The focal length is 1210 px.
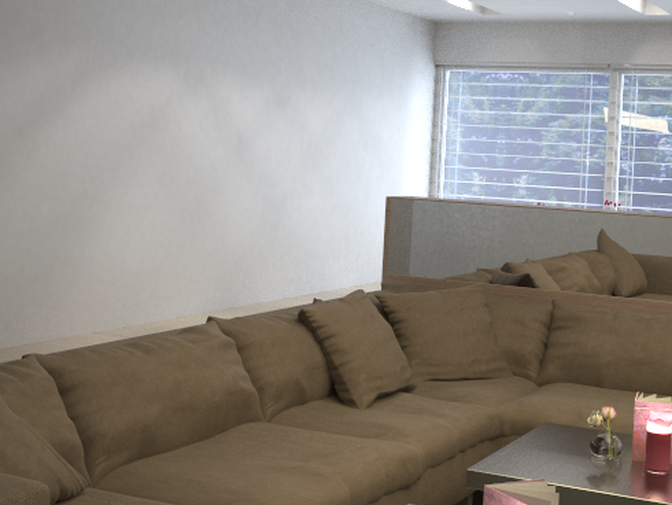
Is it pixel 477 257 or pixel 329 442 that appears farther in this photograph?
pixel 477 257

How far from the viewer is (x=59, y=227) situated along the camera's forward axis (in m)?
7.16

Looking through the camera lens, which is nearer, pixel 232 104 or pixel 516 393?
pixel 516 393

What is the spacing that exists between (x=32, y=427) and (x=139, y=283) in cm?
527

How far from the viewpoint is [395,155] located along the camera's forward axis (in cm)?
1127

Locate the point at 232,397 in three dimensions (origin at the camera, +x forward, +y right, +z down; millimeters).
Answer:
(3411, -284, 394)

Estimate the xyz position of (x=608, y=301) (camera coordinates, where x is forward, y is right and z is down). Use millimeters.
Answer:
(4681, 1050, 186)

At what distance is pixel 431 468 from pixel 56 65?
4.26 metres

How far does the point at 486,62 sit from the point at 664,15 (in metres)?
1.97

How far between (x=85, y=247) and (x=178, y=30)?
5.36ft

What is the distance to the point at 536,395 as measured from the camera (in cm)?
415

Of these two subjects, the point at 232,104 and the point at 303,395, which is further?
the point at 232,104

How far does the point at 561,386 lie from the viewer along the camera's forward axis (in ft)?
14.2

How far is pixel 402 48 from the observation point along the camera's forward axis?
1121 cm

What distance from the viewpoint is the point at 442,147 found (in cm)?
1203

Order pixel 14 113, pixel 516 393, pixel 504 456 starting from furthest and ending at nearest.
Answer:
1. pixel 14 113
2. pixel 516 393
3. pixel 504 456

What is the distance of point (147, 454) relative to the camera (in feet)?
10.2

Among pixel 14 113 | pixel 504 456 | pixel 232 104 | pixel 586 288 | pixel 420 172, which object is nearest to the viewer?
pixel 504 456

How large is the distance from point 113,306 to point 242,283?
1518 millimetres

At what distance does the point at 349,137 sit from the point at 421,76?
1634 millimetres

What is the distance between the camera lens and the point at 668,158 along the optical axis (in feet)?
36.3

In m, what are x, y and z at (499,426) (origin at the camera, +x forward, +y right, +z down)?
(4.00, 0.53, 0.56)

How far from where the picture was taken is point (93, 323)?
754cm
